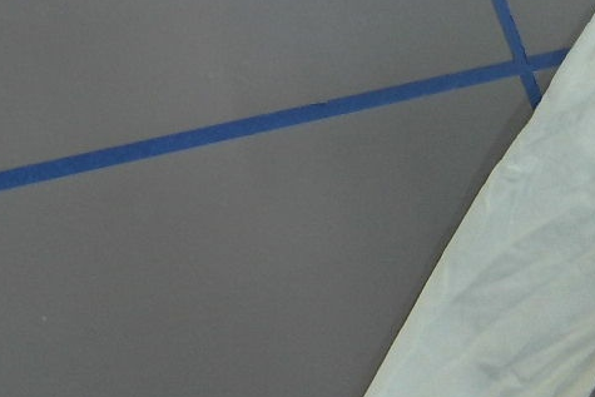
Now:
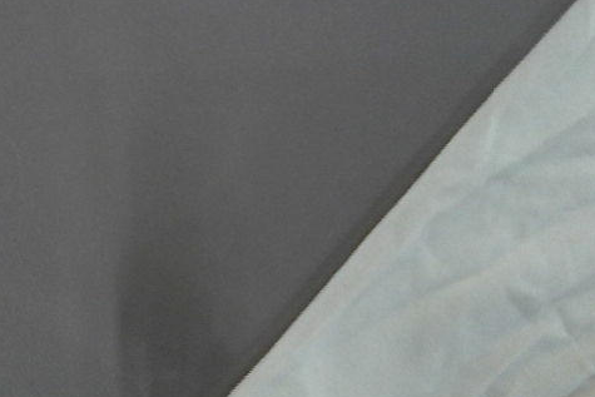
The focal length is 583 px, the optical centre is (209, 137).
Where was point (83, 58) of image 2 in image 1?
[229, 277]
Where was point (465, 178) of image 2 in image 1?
[438, 303]
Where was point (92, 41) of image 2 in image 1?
[232, 268]
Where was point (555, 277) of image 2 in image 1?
[504, 351]
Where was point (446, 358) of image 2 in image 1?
out of view
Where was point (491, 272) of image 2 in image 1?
[466, 354]
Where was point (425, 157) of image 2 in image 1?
[414, 295]
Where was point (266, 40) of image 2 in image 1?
[316, 249]
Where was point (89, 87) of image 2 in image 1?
[235, 291]
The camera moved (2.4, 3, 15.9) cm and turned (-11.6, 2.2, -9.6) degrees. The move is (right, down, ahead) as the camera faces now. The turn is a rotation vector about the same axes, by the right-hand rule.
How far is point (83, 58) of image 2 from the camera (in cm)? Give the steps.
Same point in image 1: (229, 277)
Lens distortion: small
Without the rotation = (229, 277) rotated by (11.6, -2.2, 9.6) degrees = (193, 156)
Shift in x = 193 - 83 = 110 px
Pixels from centre = 193 - 209 = -16 px
Depth = (focal length · move right - pixels from centre · move ahead) / shift = (583 · 2.4 - (-16) · 15.9) / 110 = (1399.2 - (-254.4)) / 110 = 1653.6 / 110 = 15.0 cm
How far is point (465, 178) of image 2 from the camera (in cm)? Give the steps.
Same point in image 1: (438, 303)
Lens distortion: small
Without the rotation = (438, 303) rotated by (11.6, -2.2, 9.6) degrees = (384, 212)
Shift in x = 384 - 465 = -81 px
Pixels from centre = 384 - 209 = 175 px
Depth = (focal length · move right - pixels from centre · move ahead) / shift = (583 · 2.4 - 175 · 15.9) / (-81) = (1399.2 - 2782.5) / (-81) = -1383.3 / (-81) = 17.1 cm
